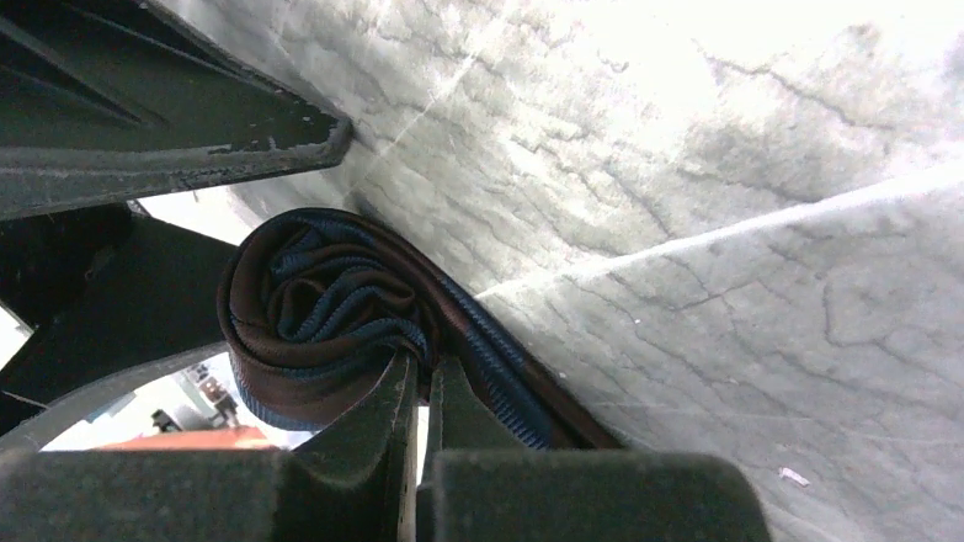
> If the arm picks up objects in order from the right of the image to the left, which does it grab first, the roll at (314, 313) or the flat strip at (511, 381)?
the flat strip
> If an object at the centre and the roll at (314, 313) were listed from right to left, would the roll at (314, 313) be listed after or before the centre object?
after
